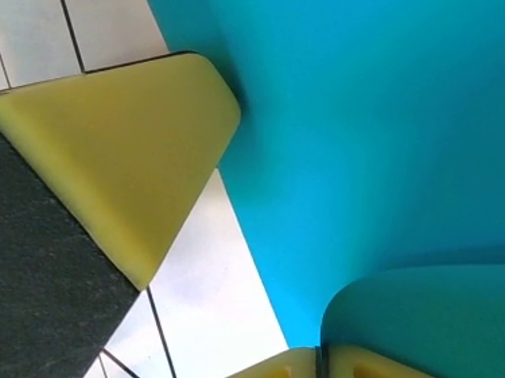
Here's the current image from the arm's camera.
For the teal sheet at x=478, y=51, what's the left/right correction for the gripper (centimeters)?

Right: 1.8 cm.

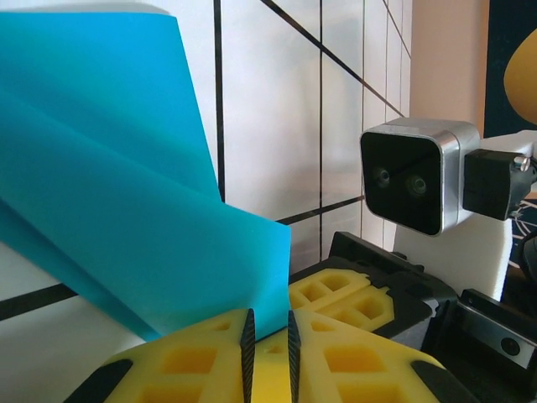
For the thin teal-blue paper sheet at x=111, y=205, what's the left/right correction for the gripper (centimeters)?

Left: 3.8 cm.

